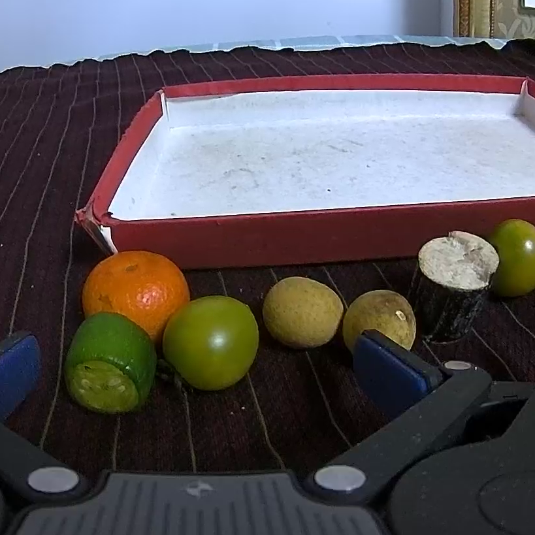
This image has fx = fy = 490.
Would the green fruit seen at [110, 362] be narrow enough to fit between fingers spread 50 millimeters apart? Yes.
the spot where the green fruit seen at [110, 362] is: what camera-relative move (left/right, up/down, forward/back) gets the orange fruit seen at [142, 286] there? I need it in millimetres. Left 7 millimeters, down 21 millimeters, back 33 millimeters.
